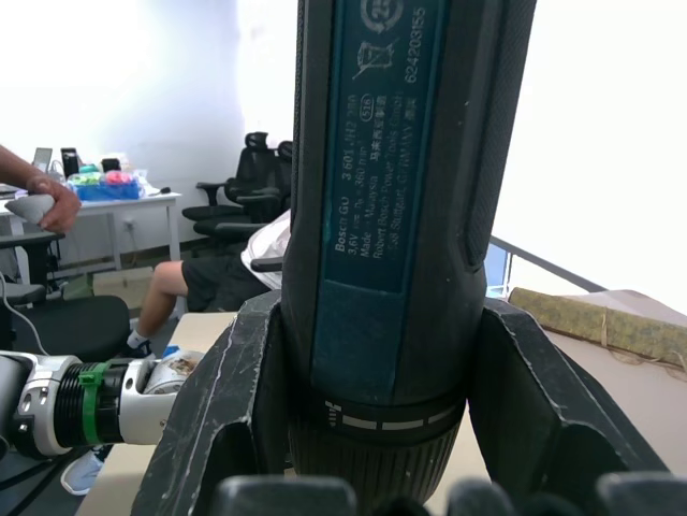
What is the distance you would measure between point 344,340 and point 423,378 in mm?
15

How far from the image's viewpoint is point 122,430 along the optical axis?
0.959 ft

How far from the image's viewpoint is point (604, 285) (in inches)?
35.94

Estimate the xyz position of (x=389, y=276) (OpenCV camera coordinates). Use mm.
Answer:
(6, 3, 64)

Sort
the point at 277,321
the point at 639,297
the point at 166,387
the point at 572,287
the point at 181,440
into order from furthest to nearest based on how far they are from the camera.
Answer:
the point at 572,287 > the point at 639,297 > the point at 166,387 > the point at 277,321 > the point at 181,440

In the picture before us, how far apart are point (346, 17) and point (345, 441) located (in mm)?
68

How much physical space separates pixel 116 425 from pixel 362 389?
292 mm

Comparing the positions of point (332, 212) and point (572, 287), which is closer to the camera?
point (332, 212)

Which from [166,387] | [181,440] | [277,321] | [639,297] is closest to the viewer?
[181,440]

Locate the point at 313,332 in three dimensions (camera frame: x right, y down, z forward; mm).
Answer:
(-6, 13, 71)

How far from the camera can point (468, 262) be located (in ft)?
0.215

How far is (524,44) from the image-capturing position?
6.0 centimetres

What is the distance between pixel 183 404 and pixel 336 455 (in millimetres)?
32

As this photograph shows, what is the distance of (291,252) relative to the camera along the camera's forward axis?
70 millimetres

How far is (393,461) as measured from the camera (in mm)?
77

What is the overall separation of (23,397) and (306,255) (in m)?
0.332

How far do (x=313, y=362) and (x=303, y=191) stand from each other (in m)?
0.029

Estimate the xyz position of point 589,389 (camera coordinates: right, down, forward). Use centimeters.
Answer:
(3.5, 1.9, 6.1)

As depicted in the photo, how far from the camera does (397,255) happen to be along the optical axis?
2.46 inches

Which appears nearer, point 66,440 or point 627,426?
point 627,426

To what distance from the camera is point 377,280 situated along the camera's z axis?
6.4 cm

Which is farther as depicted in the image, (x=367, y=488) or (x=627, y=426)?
(x=367, y=488)

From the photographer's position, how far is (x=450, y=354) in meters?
0.071
